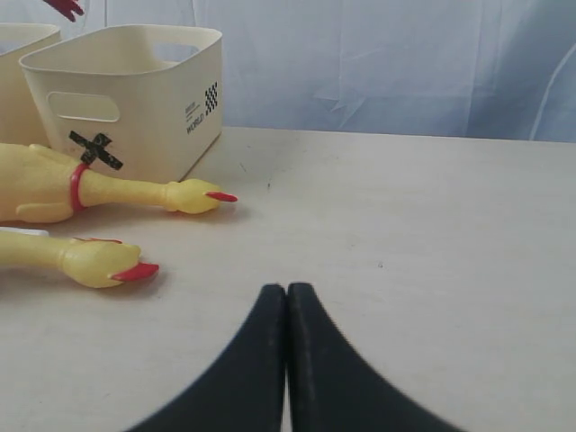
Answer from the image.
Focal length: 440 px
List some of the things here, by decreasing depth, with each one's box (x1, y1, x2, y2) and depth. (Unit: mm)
1. beige plastic bin: [21, 24, 222, 183], 483 mm
2. yellow rubber chicken: [0, 143, 237, 223], 450 mm
3. yellow rubber chicken: [0, 230, 158, 288], 366 mm

